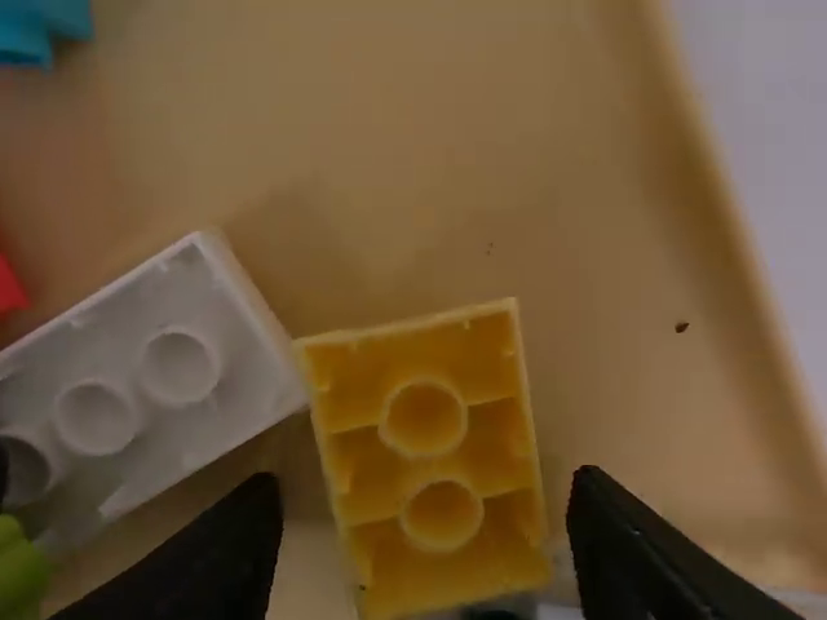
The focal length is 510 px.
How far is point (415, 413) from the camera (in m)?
0.082
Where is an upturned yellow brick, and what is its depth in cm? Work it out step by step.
Location: (429, 452)
Edge pixels: (328, 482), (535, 442)
Size in pixels = √((535 − 328)² + (482 − 442)²) = 211 px
Physical size ≈ 3.4 cm
Depth = focal length × physical size / size in pixels = 510 × 3.4 / 211 = 8.2 cm
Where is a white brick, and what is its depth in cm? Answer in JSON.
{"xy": [157, 375], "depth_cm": 8.1}
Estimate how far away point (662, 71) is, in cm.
8.8
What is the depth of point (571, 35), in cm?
8.5
